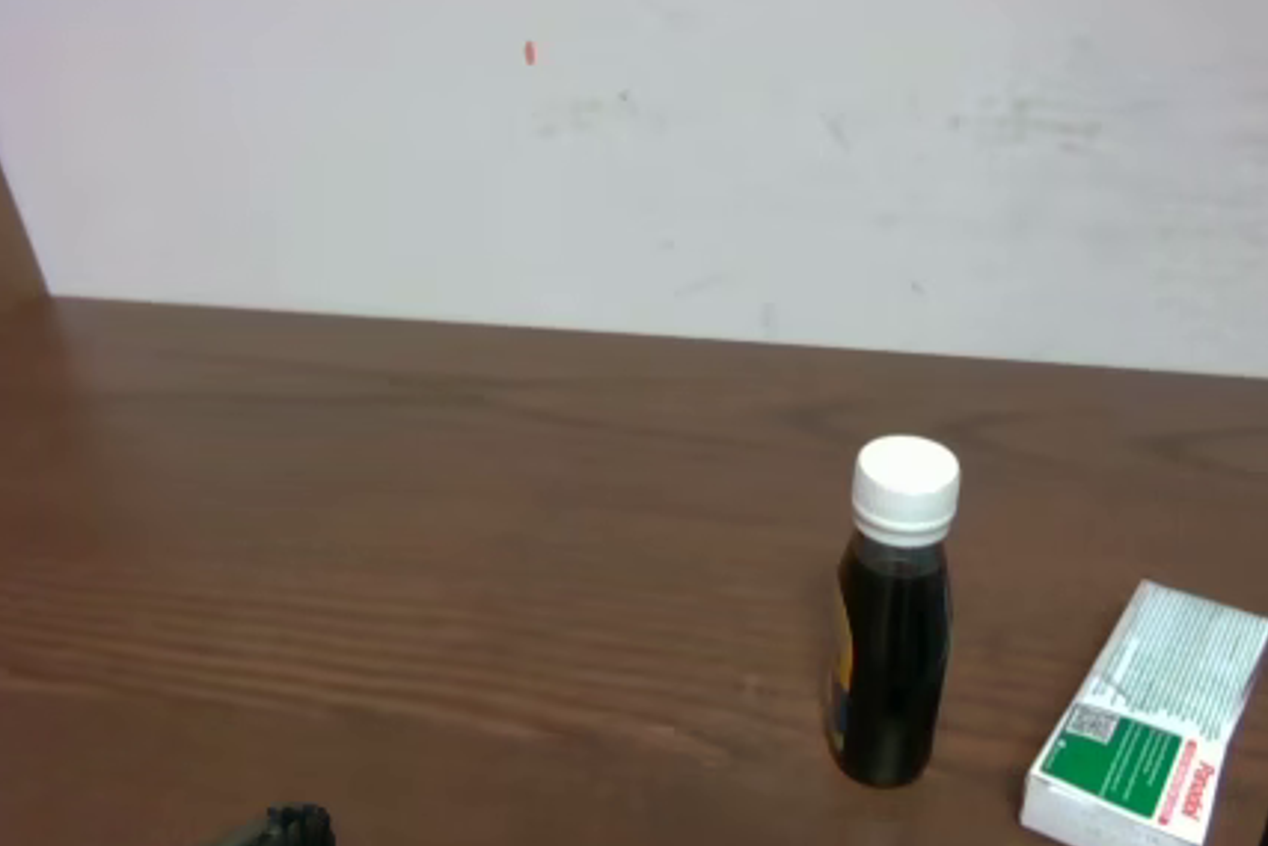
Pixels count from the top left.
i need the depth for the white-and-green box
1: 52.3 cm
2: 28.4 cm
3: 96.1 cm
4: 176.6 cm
2
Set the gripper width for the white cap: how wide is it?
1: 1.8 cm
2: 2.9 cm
2
